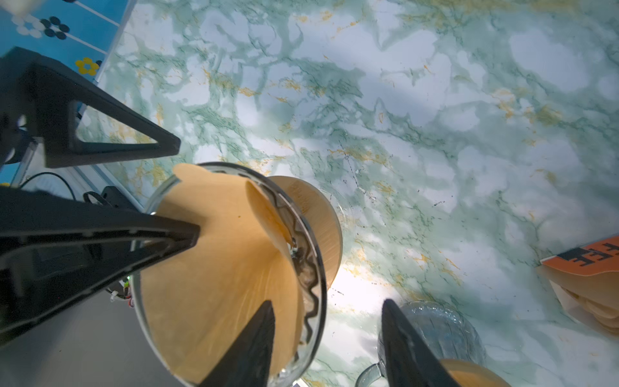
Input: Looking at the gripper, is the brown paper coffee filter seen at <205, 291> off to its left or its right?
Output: left
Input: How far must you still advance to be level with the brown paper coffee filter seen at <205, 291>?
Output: 3.1 cm
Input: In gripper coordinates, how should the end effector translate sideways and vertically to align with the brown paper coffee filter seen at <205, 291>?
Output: left by 7.4 cm; down by 2.5 cm
